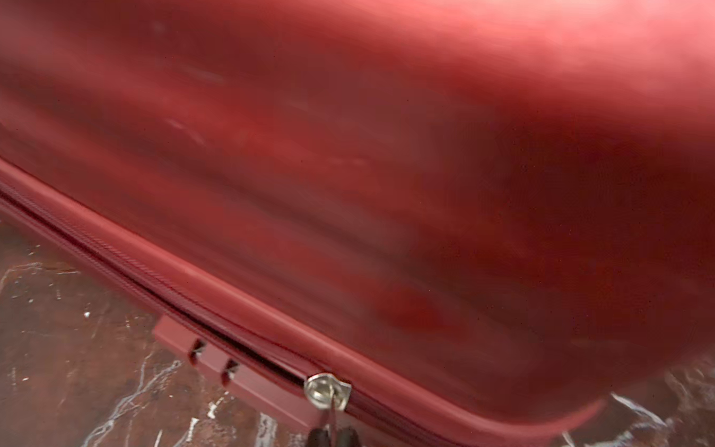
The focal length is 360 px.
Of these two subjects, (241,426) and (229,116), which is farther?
(241,426)

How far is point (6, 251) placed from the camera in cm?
26.5

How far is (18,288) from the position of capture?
250mm

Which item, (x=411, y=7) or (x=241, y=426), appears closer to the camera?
(x=411, y=7)

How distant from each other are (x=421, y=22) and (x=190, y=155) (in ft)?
0.136

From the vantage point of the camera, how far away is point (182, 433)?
21.1 cm

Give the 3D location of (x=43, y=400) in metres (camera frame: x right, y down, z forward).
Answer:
(-0.203, 0.106, 0.210)

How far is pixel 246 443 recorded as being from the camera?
21.2cm

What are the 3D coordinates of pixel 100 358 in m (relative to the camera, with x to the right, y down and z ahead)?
(-0.177, 0.086, 0.229)

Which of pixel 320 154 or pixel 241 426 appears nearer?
pixel 320 154

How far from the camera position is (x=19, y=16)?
59 millimetres

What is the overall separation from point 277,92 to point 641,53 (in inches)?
1.68

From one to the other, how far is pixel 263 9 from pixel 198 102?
0.017 meters

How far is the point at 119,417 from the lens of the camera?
0.211m

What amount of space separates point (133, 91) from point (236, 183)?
2.2cm

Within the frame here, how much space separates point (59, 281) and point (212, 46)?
0.300 meters

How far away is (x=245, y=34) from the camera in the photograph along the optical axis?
0.159 feet

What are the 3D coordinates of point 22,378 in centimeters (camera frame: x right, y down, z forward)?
(-22.2, 9.6, 21.6)

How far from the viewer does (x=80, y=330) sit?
23.8cm

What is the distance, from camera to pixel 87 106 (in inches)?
2.49

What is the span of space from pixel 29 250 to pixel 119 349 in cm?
12.1
